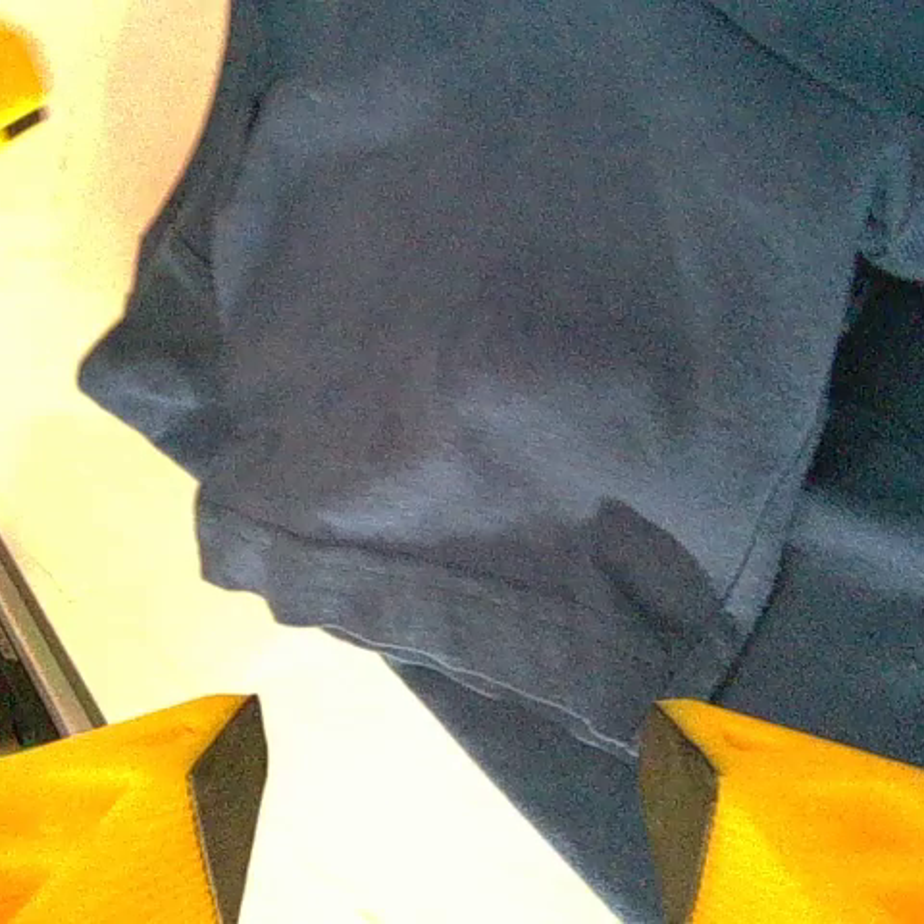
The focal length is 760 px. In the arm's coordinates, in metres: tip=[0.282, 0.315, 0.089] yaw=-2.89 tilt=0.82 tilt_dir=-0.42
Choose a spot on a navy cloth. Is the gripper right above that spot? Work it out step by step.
Navy cloth: pixel (482, 326)
Going straight down, the gripper lands at: (688, 633)
Error right in the picture: about -0.041 m
Error up in the picture: about 0.063 m
Picture right, in the arm's axes = (cos(yaw), sin(yaw)) = (cos(-2.89), sin(-2.89)) = (-0.969, -0.249)
Picture up, in the arm's axes = (-sin(yaw), cos(yaw)) = (0.249, -0.969)
Move = error right * picture right + error up * picture up = -0.041 * (-0.969, -0.249) + 0.063 * (0.249, -0.969) = (0.055, -0.051) m
Target = tip + move = (0.282, 0.315) + (0.055, -0.051) = (0.337, 0.264) m
Distance to move = sqrt(0.055^2 + (-0.051)^2) = 0.075 m
Lined up (within 0.02 m)? 0.075 >= 0.02, so no
